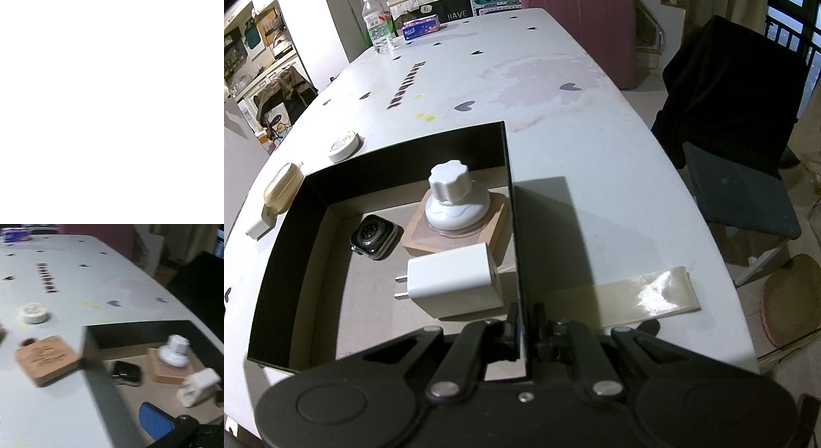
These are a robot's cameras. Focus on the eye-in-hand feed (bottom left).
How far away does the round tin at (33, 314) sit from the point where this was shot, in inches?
That's 14.0 in.
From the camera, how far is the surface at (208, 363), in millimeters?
About 316 mm from the camera.
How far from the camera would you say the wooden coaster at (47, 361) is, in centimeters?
Depth: 27.0 cm.
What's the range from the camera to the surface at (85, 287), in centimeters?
I'd estimate 52.2 cm.
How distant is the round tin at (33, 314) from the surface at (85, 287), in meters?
I get 0.200 m.
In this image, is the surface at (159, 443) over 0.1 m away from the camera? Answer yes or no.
No.
